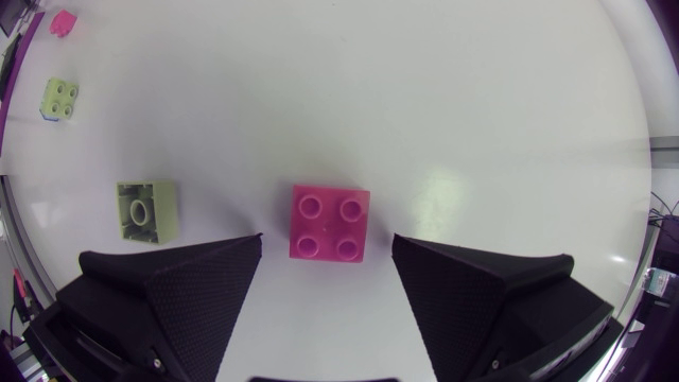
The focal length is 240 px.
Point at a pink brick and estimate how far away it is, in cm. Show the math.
Pixel: (330, 222)
Edges: (291, 221), (366, 226)
Size in pixels = sqrt((366 - 291)**2 + (226 - 221)**2) = 75 px
Actual size ~ 3.1 cm
Depth = focal length * actual size / size in pixels = 240 * 3.1 / 75 = 9.9 cm
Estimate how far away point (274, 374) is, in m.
0.119
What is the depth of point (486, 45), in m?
0.116
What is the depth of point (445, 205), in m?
0.118
